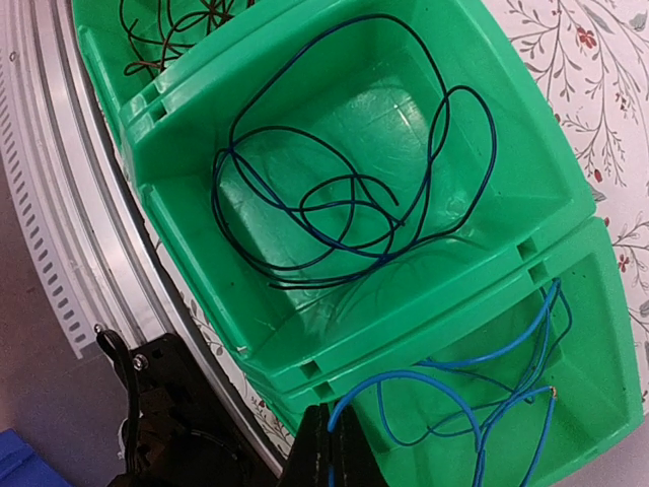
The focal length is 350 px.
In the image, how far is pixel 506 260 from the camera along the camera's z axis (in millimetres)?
108

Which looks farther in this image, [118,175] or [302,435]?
[118,175]

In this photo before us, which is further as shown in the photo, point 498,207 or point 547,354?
point 547,354

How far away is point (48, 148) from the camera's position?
210 mm

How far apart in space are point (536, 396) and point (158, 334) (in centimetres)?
25.3

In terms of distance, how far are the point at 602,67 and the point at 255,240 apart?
25.4cm

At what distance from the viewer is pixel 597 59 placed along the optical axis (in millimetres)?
157

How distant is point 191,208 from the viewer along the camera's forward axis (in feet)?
0.564

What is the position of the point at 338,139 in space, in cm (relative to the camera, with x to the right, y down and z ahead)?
(0.7, -5.5, 18.2)

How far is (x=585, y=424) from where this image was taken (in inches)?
5.01

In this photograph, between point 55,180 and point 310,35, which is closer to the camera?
point 310,35

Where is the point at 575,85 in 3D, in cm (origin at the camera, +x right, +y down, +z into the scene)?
(15.7, -9.7, 16.2)

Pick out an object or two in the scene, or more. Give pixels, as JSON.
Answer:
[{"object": "bright blue cable", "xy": [463, 405]}]

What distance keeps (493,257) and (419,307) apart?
31 mm

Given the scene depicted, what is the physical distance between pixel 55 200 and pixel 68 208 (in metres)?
0.018

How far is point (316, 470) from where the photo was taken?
0.202 feet

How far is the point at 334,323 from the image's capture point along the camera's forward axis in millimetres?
144

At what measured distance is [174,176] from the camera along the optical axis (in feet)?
0.551
